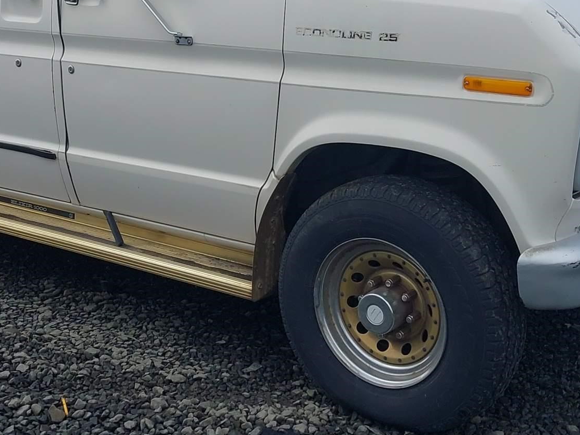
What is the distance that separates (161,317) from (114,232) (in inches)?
20.5

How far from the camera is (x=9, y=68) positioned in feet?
14.4

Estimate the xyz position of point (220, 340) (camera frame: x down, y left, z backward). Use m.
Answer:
(0.51, 0.29, -4.46)

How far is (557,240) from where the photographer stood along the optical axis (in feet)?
10.7

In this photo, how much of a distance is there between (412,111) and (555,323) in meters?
1.62

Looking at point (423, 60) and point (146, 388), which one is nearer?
point (423, 60)

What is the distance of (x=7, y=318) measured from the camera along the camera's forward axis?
15.3 ft

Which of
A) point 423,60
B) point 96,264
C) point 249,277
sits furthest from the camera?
point 96,264

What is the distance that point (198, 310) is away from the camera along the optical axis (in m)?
4.77

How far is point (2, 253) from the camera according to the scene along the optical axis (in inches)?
220

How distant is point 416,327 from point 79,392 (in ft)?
4.25

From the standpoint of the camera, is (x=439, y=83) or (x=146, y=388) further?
(x=146, y=388)

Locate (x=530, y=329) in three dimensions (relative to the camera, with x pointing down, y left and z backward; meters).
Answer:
(0.46, -1.00, -4.54)

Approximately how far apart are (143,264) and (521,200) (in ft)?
5.33

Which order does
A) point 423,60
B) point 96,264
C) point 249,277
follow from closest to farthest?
point 423,60 → point 249,277 → point 96,264

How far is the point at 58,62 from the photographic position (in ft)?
13.8

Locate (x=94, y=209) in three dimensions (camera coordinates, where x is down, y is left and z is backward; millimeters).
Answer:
(-33, 829, -4395)

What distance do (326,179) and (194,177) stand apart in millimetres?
498

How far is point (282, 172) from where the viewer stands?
3.69 metres

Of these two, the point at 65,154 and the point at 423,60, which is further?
the point at 65,154

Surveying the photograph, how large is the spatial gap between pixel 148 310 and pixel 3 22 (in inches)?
56.8

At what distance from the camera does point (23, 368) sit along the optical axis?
13.7 feet

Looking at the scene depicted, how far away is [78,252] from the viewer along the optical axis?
14.7 ft
